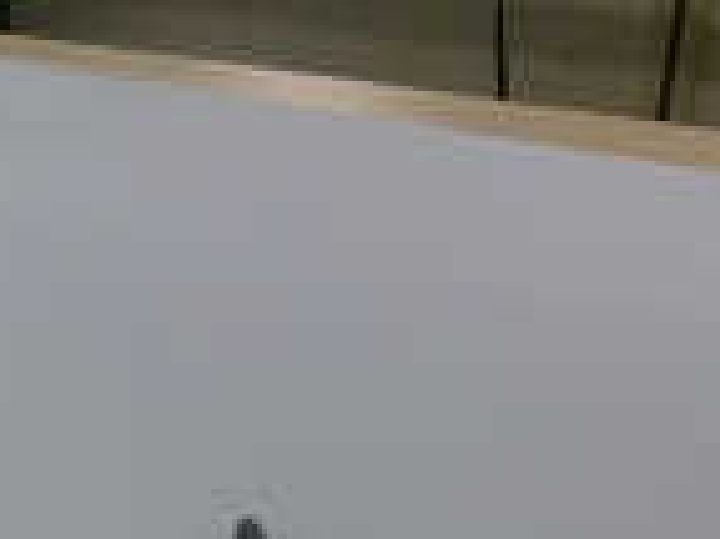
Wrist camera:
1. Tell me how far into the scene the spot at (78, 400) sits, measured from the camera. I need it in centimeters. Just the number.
30.3
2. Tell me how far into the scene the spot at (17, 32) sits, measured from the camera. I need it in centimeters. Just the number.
183.6
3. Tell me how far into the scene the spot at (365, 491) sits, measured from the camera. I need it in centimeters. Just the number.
27.4
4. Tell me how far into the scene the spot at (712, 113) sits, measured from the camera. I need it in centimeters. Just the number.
155.0
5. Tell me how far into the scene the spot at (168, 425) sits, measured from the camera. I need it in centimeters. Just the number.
29.4
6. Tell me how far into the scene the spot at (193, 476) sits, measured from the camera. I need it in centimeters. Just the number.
27.6
